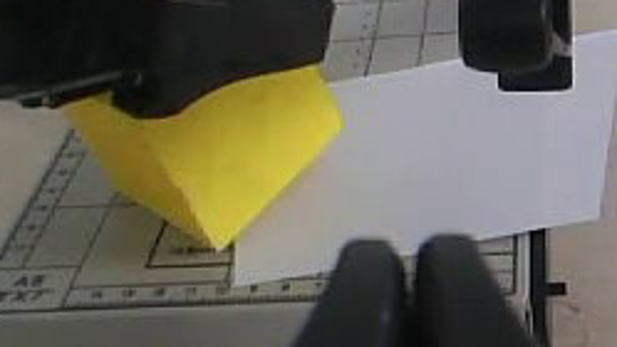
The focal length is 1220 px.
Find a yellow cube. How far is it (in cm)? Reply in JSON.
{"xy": [206, 167], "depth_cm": 36.8}
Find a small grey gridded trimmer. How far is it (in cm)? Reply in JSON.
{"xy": [97, 296], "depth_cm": 38.5}
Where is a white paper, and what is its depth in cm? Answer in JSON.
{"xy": [526, 174], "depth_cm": 39.5}
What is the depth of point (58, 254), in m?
0.41
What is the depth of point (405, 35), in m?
0.50
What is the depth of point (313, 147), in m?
0.39
